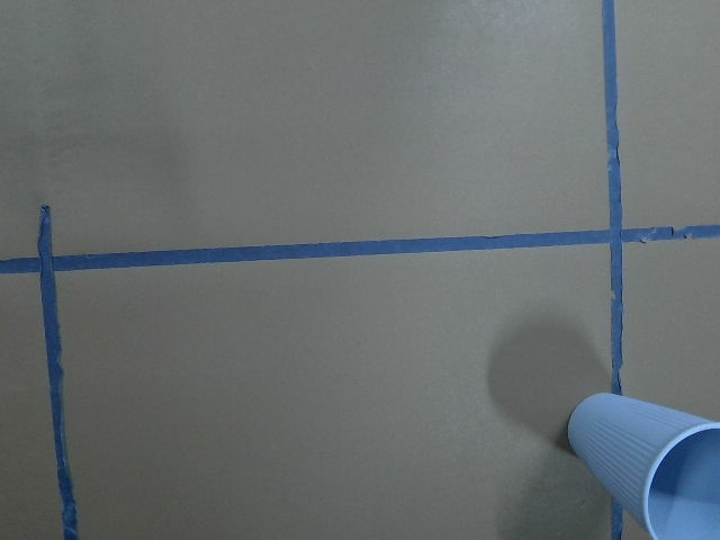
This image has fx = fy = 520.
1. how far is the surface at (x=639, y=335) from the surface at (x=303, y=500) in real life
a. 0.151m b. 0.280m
b
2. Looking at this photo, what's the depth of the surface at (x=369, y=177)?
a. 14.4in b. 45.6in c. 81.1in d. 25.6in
a
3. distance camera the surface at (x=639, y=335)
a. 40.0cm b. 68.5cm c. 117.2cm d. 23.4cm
a
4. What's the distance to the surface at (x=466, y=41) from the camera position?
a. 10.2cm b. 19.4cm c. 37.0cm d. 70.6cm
c
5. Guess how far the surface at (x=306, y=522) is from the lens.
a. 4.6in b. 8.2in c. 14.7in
c
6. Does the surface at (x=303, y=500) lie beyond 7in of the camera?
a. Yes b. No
a
